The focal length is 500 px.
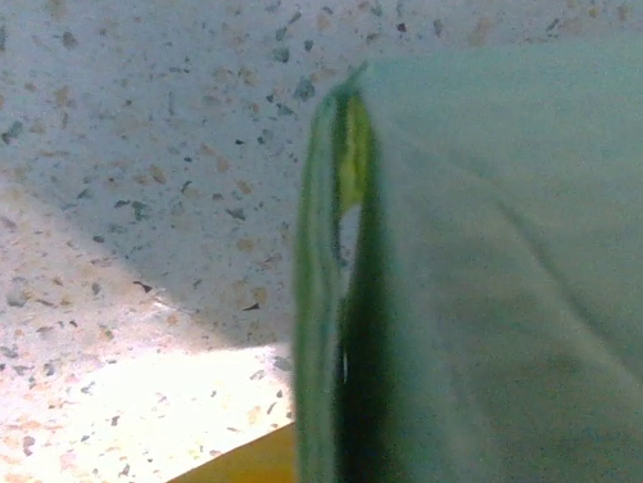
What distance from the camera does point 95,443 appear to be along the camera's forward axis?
10.8cm

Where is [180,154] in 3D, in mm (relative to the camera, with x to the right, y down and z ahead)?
(-25, -15, 90)

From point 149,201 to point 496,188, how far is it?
0.216ft

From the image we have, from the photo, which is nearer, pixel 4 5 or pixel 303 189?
pixel 4 5

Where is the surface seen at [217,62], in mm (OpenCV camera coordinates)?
(-17, -30, 86)

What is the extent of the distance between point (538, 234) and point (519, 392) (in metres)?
0.03

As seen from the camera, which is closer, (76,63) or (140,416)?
(76,63)

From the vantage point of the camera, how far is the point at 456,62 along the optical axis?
9.2 cm

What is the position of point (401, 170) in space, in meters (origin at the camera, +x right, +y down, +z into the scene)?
(0.015, -0.013, 0.094)

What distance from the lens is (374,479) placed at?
0.217ft

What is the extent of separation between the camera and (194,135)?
8.9 centimetres

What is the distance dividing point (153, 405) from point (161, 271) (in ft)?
0.10

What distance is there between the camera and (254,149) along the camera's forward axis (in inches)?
3.64

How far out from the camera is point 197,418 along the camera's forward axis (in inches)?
4.37

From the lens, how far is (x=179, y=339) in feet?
0.34

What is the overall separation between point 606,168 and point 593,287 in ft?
0.08

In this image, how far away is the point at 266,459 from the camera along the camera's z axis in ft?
0.24

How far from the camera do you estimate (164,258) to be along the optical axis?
0.316ft

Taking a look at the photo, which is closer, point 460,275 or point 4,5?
point 4,5

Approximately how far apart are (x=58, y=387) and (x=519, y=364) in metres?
0.09

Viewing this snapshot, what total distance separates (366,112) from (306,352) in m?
0.05
